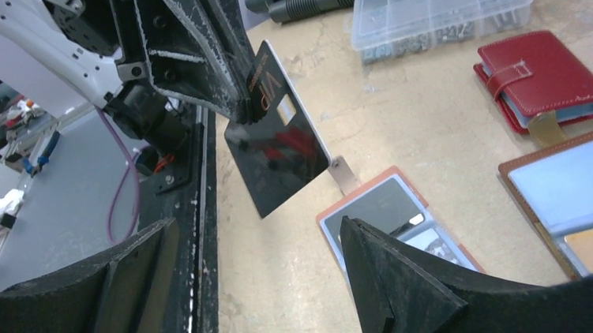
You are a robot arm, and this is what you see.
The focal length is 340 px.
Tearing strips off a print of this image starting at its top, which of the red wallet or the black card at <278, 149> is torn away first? the red wallet
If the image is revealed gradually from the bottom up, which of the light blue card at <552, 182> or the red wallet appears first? the light blue card
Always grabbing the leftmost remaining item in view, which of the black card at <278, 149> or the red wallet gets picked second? the red wallet
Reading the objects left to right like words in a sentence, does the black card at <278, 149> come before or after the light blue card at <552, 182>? before
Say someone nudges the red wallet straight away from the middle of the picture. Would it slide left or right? right
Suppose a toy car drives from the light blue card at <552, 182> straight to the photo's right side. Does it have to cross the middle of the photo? no
